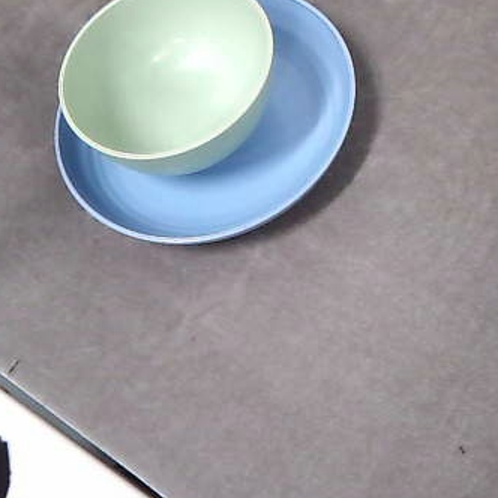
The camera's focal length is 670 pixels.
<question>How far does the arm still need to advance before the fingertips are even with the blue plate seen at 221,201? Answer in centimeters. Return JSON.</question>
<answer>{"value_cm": 31.6}</answer>
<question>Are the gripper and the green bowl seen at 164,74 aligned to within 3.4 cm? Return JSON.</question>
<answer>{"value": false}</answer>
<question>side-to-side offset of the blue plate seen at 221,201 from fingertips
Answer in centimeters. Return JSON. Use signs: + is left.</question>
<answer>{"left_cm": 2.4}</answer>
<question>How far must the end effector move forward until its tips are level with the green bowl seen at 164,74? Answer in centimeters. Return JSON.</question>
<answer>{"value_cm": 39.0}</answer>
